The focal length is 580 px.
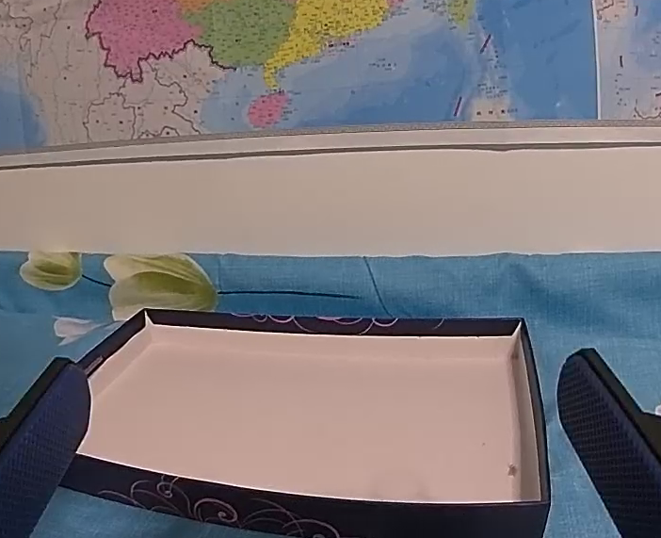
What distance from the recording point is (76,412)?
0.100m

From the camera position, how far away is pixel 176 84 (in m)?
0.490

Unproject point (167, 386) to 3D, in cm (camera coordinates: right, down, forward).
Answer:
(-11.6, 8.6, 39.8)

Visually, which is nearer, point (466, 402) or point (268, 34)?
point (466, 402)

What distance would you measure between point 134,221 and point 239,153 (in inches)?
5.38

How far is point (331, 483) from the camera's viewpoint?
297 millimetres

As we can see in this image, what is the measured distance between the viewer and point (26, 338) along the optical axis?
18.50 inches

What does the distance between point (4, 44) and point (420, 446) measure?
56.3cm

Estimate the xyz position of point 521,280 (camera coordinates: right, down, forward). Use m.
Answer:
(0.156, 0.012, 0.458)

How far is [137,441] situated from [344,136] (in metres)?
0.290

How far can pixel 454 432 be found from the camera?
1.081ft

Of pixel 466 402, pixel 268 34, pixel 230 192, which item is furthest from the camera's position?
pixel 230 192

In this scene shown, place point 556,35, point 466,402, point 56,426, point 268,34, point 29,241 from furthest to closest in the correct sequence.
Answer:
point 29,241
point 268,34
point 556,35
point 466,402
point 56,426

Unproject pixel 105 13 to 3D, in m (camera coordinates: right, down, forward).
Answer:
(-0.215, -0.238, 0.481)

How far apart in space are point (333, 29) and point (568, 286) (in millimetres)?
286

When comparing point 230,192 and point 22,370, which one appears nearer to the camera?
point 22,370

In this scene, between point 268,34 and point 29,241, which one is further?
point 29,241

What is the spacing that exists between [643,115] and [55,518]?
1.639ft

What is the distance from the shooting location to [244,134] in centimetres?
49.2

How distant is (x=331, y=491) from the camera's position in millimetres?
291

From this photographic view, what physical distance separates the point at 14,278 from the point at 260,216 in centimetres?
30.4

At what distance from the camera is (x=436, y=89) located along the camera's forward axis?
0.443 meters

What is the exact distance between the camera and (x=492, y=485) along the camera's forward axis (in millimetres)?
281
